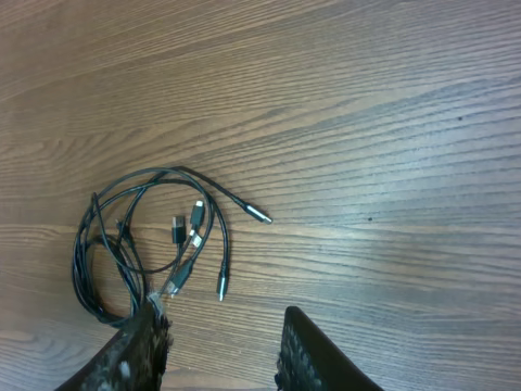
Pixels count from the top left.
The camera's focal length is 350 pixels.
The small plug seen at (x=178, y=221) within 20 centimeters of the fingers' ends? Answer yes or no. No
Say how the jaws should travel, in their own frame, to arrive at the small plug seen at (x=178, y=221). Left: 6.1 centimeters, down: 12.7 centimeters, forward: 28.6 centimeters
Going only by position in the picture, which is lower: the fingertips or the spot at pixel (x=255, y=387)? The spot at pixel (x=255, y=387)
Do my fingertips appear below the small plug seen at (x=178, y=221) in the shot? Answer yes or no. Yes
